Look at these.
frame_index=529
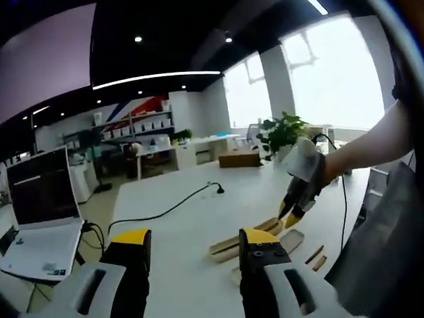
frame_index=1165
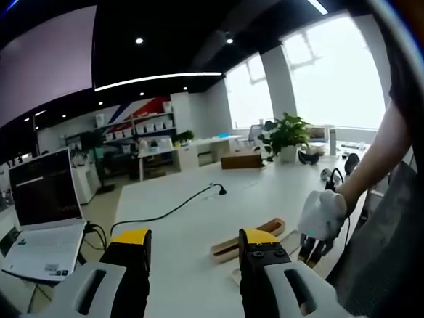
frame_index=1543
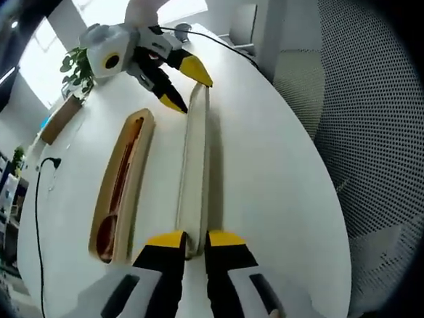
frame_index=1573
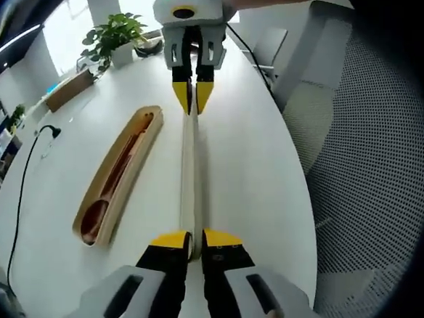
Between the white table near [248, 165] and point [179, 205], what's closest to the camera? point [179, 205]
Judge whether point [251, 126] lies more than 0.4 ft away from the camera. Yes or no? yes
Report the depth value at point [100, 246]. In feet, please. 0.4
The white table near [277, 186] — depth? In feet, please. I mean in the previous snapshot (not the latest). 0.5
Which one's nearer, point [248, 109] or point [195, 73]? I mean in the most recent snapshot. point [248, 109]
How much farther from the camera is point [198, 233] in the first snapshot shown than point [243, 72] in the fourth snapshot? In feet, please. 0.2
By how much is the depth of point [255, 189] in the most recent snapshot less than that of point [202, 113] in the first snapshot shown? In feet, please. 19.8
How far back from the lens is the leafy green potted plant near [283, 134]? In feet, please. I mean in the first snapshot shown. 3.5
